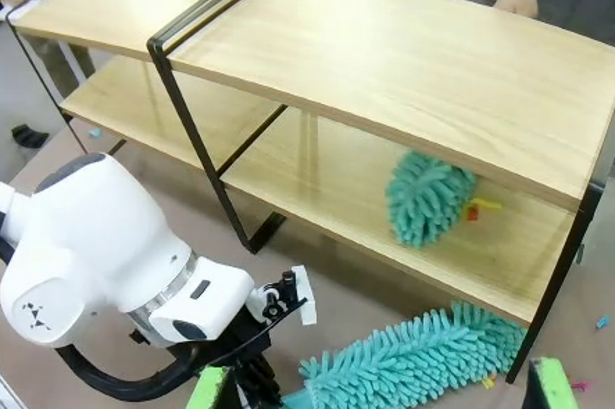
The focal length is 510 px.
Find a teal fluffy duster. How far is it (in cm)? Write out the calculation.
Location: (385, 375)
Endpoints: (388, 328), (419, 403)
Apparent size = √((419 − 388)² + (403 − 328)²) = 81 px
Real size ≈ 8.6 cm
Depth = focal length × real size / apparent size = 510 × 8.6 / 81 = 54.1 cm
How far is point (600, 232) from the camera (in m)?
1.57
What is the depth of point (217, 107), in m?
0.62
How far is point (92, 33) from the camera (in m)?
0.47
